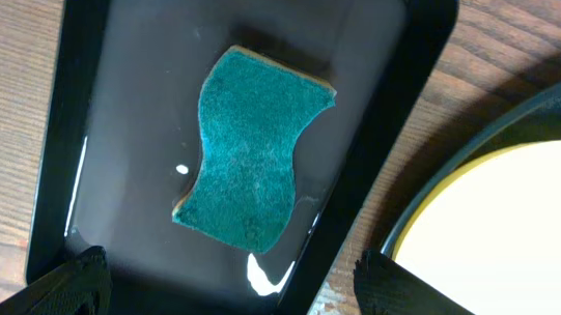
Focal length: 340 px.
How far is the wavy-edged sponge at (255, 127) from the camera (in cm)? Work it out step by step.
Actual span ~ 11.6 cm
Edges: (213, 238), (280, 64)
Span in the image = sqrt((280 - 213)**2 + (238 - 64)**2) = 186 px
Distance = focal length * actual span / span in the image = 340 * 11.6 / 186 = 21.2 cm
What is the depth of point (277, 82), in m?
0.187
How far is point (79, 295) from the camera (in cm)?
7.9
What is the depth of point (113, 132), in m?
0.229
